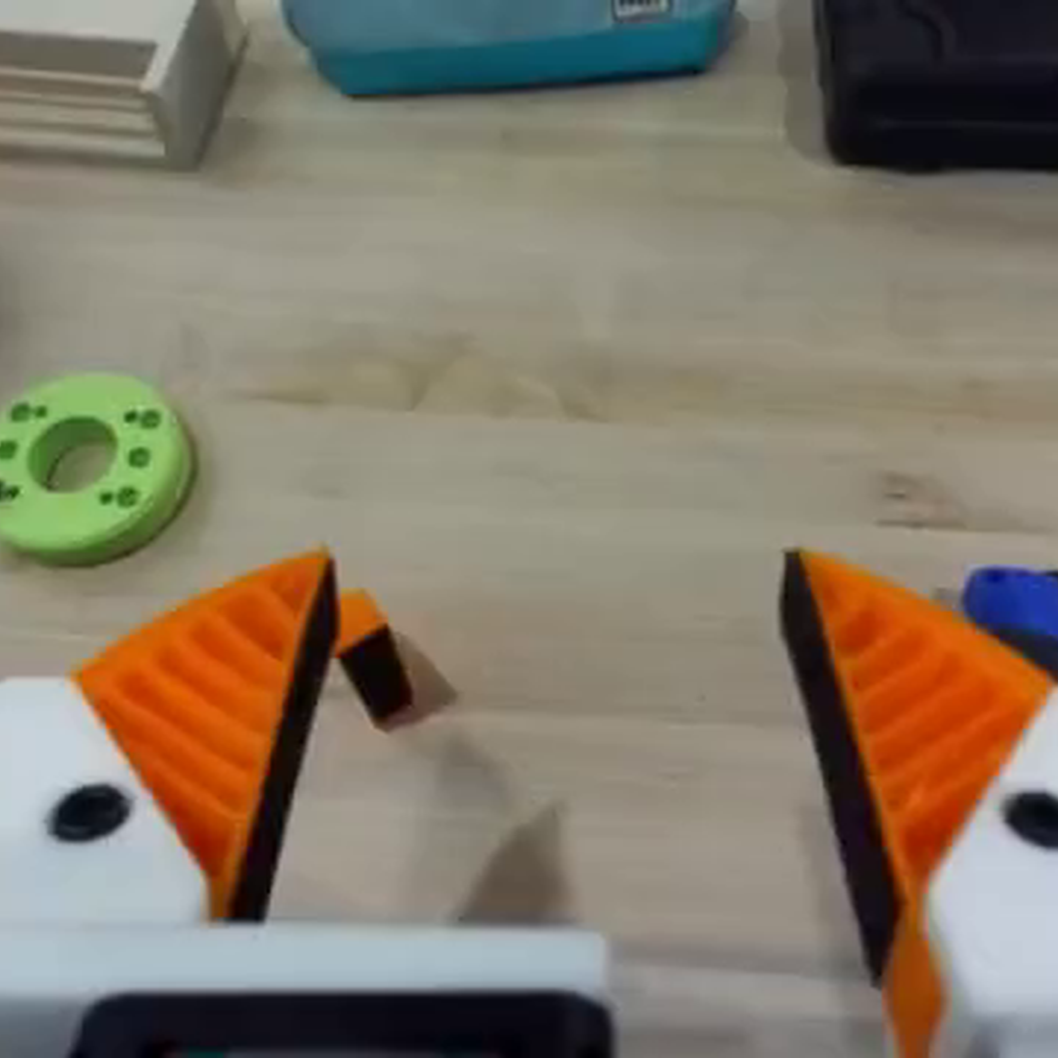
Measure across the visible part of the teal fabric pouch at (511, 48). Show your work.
Real size ≈ 21.6 cm
Endpoints: (310, 48), (718, 48)
Size in the image = 718 − 310 = 408 px
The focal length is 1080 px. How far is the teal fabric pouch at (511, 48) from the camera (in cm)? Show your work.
Depth = focal length × real size ÷ size in the image = 1080 × 21.6 ÷ 408 = 57.2 cm
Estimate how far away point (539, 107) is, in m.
0.58
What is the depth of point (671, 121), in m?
0.57
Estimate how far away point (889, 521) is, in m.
0.46
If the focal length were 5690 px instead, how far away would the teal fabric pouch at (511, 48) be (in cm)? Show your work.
Depth = focal length × real size ÷ size in the image = 5690 × 21.6 ÷ 408 = 301.2 cm
